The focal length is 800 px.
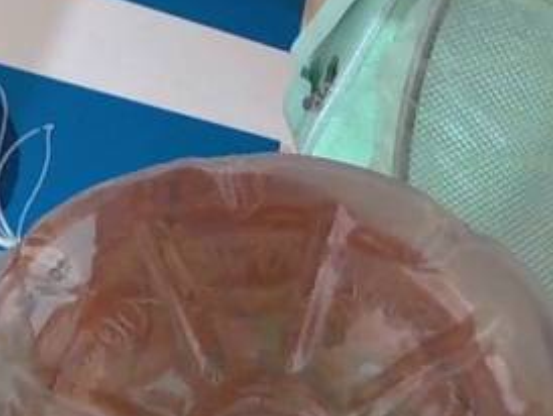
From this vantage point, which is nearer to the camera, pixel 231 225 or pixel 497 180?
pixel 231 225

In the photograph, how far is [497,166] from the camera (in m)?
0.391

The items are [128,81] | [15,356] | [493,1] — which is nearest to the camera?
[15,356]

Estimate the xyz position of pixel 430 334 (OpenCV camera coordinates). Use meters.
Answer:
(0.013, 0.010, 0.066)

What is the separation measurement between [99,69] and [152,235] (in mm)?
802

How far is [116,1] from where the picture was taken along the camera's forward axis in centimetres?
84.8

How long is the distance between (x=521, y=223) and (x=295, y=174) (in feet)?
1.127

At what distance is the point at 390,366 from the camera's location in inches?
2.59

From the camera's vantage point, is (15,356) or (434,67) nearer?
(15,356)

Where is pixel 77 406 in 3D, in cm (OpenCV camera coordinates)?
(-1.6, 1.6, 6.5)

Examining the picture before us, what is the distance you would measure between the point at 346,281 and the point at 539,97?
35.6 cm

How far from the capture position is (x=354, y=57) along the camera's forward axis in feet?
1.864

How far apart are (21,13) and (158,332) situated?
2.655 feet

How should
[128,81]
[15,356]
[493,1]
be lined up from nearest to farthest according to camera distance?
[15,356] < [493,1] < [128,81]

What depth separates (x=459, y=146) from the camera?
385 mm

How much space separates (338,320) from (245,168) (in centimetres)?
1.5

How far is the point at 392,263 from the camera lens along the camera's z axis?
6.8 cm

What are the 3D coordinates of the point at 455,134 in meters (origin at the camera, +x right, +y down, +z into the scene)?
(0.087, -0.036, 0.385)

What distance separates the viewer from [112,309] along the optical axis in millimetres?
67

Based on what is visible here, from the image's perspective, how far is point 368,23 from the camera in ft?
1.819

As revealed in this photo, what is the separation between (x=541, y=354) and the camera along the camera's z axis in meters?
0.066
